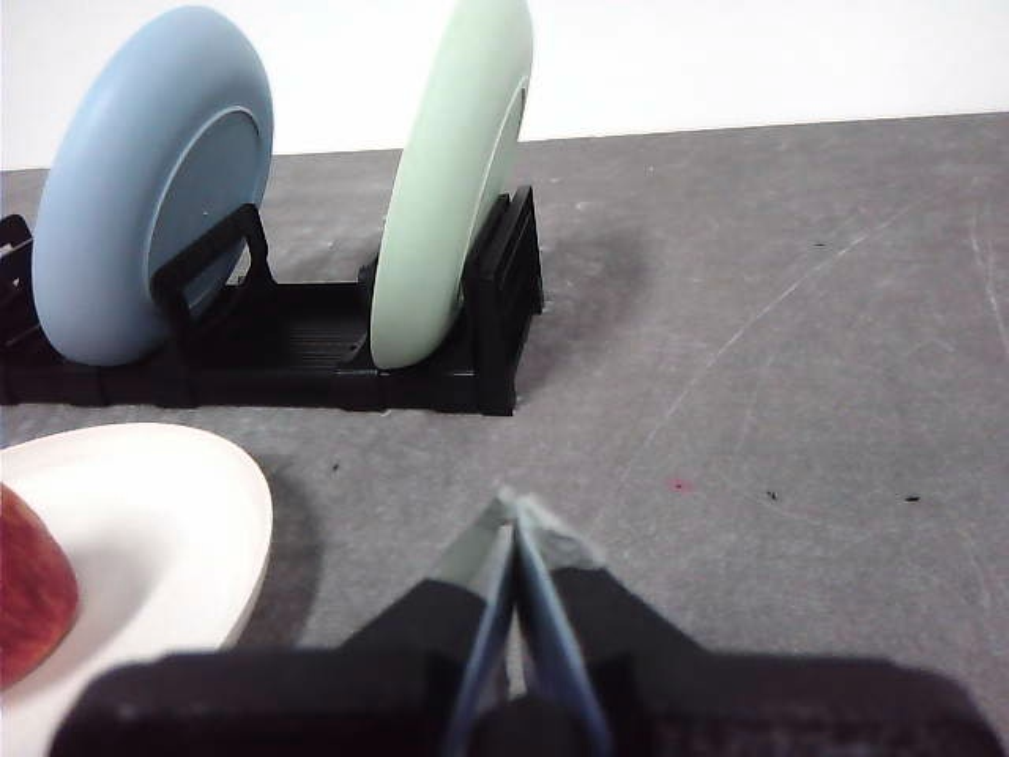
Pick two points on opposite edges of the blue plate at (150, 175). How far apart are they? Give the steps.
Actual size ≈ 17.9 cm
Edge pixels: (45, 334), (247, 39)
Size in pixels = √((247 − 45)² + (334 − 39)²) = 358 px
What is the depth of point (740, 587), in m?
0.257
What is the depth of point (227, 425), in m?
0.376
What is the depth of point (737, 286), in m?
0.439
